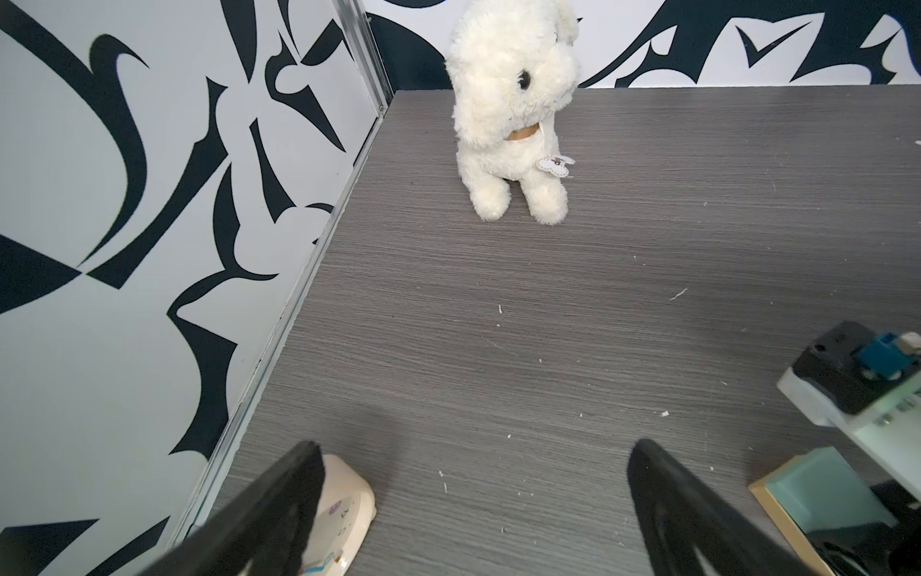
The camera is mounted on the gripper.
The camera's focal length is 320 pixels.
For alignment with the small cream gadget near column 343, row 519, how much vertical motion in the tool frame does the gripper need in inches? 6.9 inches down.
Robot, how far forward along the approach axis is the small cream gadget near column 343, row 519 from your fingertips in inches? 3.1 inches.
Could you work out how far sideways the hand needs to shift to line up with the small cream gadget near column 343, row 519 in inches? 3.8 inches left.
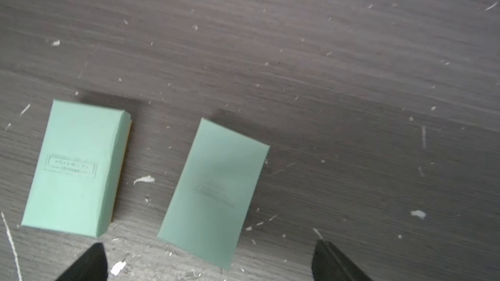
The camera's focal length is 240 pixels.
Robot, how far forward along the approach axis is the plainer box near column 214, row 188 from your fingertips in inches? 2.3 inches.
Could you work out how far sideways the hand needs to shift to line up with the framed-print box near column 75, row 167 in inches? 3.8 inches left.
